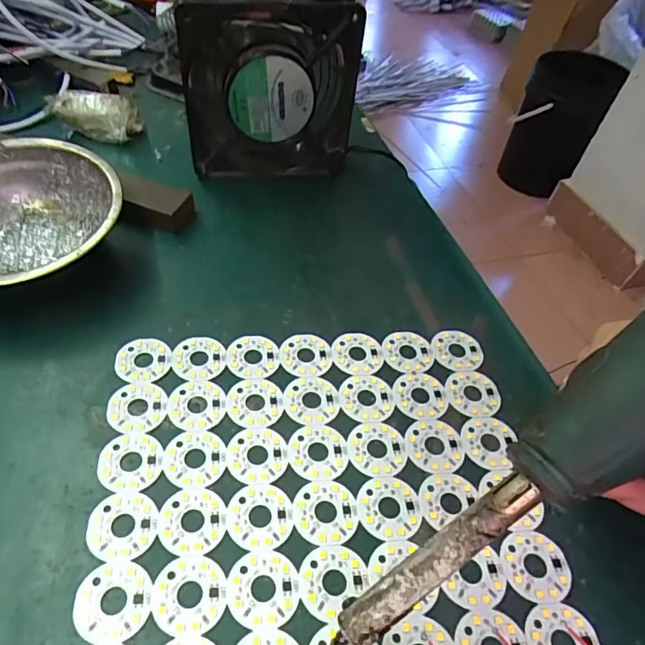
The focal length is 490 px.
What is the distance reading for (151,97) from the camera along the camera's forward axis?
46.3 cm

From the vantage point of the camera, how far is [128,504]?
8.53 inches

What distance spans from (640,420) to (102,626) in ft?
0.69

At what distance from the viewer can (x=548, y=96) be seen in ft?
5.18

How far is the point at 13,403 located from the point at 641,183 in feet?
5.72

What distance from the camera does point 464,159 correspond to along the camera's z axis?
81.94 inches

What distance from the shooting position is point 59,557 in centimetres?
20.0

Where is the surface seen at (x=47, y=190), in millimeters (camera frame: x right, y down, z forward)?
(-194, -92, 339)

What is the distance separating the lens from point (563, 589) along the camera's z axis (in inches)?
8.50

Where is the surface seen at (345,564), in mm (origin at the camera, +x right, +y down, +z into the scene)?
(10, 108, 212)

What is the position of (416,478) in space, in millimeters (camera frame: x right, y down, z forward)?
(47, 79, 243)

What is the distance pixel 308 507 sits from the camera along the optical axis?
22.7 centimetres

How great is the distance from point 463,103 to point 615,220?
3.365 feet

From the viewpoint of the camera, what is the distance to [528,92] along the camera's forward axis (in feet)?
5.36

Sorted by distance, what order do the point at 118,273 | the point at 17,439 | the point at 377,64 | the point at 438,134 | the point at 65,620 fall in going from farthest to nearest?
the point at 377,64, the point at 438,134, the point at 118,273, the point at 17,439, the point at 65,620

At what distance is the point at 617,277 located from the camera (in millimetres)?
1538

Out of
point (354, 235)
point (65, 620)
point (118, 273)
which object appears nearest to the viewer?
point (65, 620)

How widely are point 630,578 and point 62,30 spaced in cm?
64.1

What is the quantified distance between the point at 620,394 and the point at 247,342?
0.619ft

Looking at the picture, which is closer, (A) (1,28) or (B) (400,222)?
(B) (400,222)

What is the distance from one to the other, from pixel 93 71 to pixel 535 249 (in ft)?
4.83

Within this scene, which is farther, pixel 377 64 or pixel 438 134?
pixel 377 64

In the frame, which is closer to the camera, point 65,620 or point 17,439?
point 65,620
